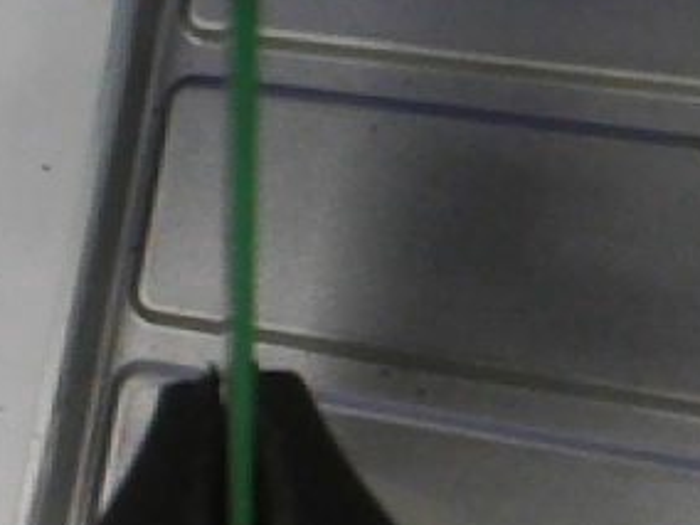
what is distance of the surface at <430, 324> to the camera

18.0 cm

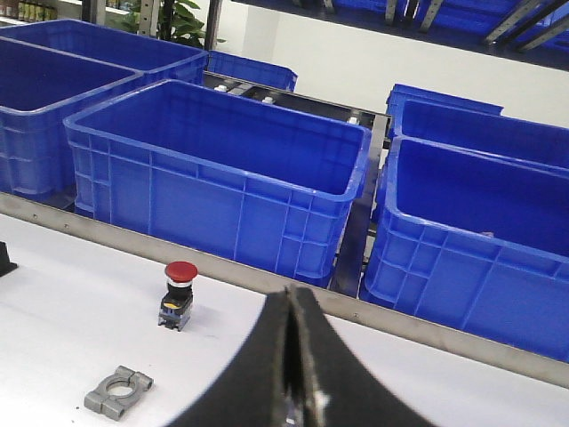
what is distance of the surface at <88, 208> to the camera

68.4 cm

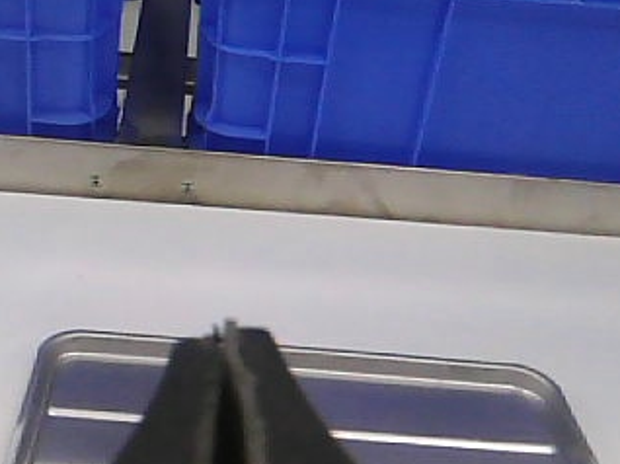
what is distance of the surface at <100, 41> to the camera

55.5 cm

